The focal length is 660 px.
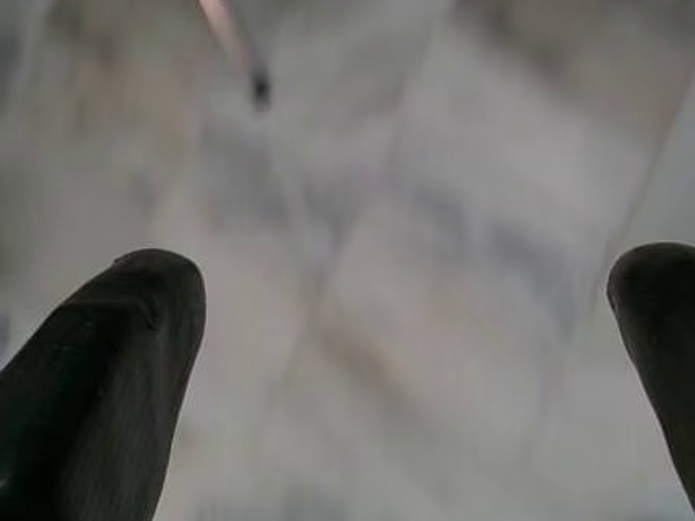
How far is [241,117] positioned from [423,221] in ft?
0.937

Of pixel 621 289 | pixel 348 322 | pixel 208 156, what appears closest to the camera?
pixel 621 289

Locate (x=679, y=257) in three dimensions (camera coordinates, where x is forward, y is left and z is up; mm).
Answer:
(89, -47, 0)

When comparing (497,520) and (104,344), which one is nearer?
(104,344)

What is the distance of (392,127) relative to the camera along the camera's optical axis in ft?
2.572

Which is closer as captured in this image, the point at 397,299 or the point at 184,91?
the point at 397,299

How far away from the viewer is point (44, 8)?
3.233 ft

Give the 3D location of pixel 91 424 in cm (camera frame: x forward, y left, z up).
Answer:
(6.2, 2.4, -1.5)

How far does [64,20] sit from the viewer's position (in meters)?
0.968

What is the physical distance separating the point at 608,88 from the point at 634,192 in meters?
0.140

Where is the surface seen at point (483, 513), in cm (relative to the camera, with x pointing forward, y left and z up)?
(63.7, -13.2, -24.7)

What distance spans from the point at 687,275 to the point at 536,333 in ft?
1.985

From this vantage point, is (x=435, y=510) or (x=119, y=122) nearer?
(x=435, y=510)

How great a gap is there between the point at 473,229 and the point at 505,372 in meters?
0.159

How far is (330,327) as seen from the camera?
73.1cm

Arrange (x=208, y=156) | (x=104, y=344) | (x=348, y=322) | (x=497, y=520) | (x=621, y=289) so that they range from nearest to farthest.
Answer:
1. (x=104, y=344)
2. (x=621, y=289)
3. (x=497, y=520)
4. (x=348, y=322)
5. (x=208, y=156)

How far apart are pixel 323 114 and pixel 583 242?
1.152 feet

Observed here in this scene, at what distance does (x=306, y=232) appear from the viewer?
772mm

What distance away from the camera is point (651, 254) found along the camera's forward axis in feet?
0.310

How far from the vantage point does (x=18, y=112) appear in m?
0.942

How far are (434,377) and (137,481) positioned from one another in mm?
628

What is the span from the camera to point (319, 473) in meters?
0.691

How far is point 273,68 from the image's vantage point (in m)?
0.852
